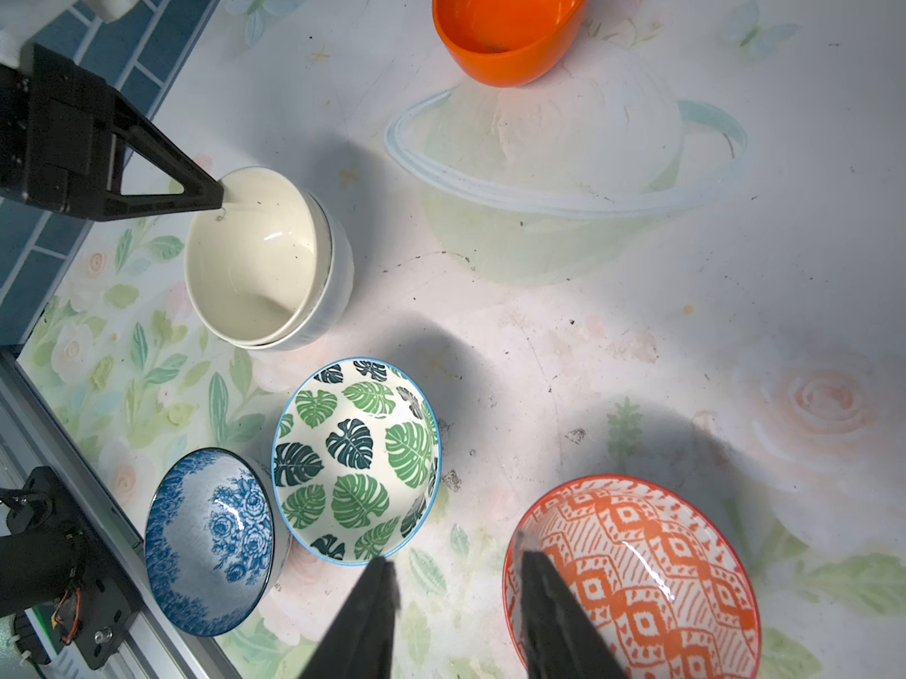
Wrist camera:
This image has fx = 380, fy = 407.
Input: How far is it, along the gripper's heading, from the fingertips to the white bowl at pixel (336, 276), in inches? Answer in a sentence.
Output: The gripper's remaining advance to be level with the white bowl at pixel (336, 276) is 8 inches.
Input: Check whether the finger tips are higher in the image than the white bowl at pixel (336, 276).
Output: No.
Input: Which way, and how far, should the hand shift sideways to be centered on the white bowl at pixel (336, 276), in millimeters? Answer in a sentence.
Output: Compared with the fingertips, the white bowl at pixel (336, 276) sits off to the side by 80 millimeters to the left.
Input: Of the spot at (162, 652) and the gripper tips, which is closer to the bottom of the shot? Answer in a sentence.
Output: The spot at (162, 652) is nearer the bottom of the shot than the gripper tips.
